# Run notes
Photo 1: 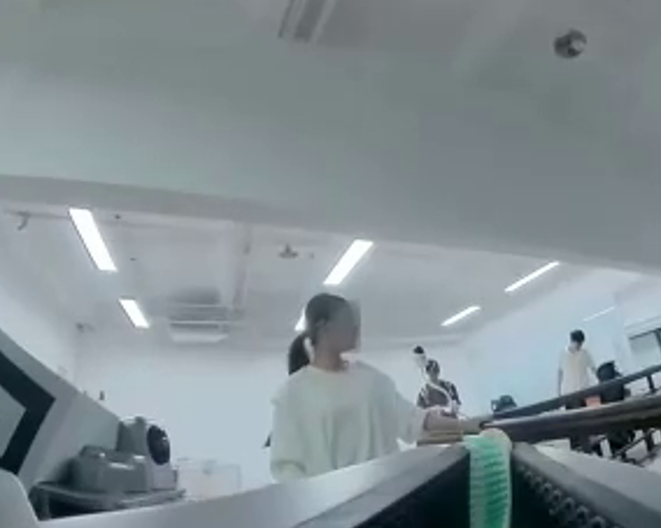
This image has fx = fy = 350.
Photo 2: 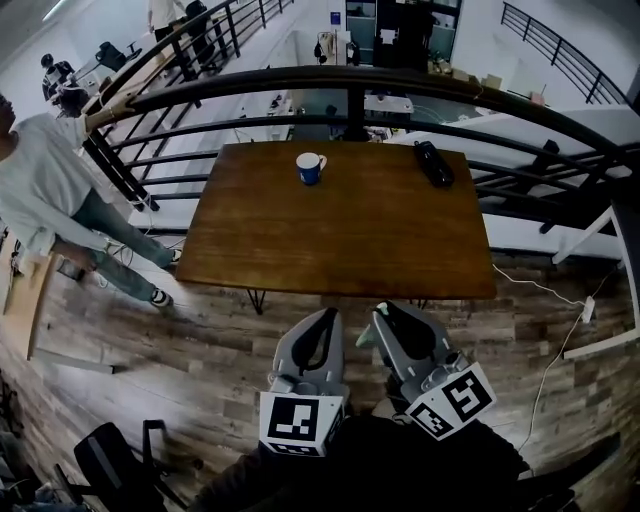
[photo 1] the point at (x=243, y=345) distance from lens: 6.20 m
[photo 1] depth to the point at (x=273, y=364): 6.17 m
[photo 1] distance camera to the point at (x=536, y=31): 1.98 m
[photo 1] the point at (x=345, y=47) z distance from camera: 2.38 m
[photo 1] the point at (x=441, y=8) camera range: 2.02 m
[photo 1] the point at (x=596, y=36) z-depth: 1.84 m
